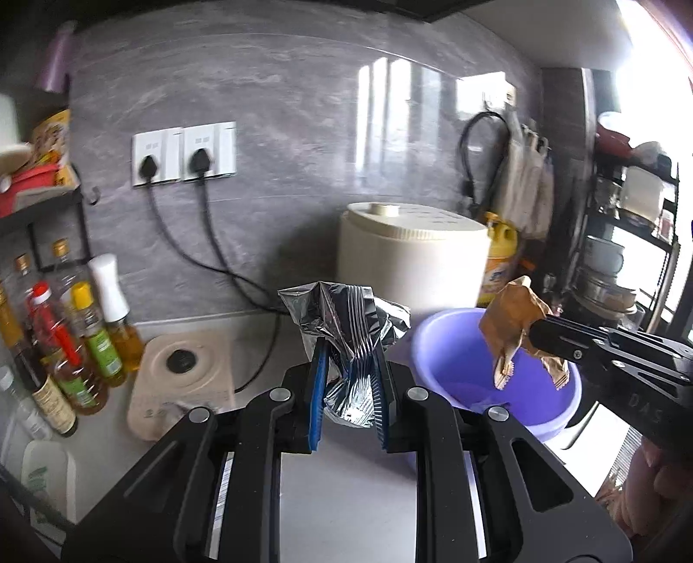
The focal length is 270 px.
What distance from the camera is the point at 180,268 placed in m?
0.398

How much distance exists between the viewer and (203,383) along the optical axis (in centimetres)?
33.1

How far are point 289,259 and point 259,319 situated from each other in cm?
12.8

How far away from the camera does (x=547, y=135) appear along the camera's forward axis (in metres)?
0.565

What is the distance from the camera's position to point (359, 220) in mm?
336

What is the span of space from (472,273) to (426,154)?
0.293 metres

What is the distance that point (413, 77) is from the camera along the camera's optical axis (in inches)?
15.99

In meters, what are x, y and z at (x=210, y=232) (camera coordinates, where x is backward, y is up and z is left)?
(-0.396, 0.076, 0.224)

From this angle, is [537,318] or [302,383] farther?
[537,318]

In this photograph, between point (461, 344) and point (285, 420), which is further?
point (461, 344)

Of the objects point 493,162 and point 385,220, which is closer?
point 385,220

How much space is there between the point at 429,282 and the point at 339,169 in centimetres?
26.1

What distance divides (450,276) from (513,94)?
0.636m

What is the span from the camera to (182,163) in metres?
0.327

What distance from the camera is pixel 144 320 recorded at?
15.75 inches

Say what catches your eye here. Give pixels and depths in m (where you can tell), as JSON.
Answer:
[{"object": "purple plastic basin", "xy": [559, 412]}, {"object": "pale countertop", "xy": [338, 490], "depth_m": 0.235}, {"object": "creased brown paper bag", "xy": [513, 329], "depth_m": 0.145}]

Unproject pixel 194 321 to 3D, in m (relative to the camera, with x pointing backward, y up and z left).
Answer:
(-0.435, -0.082, 0.283)

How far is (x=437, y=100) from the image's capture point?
0.445m
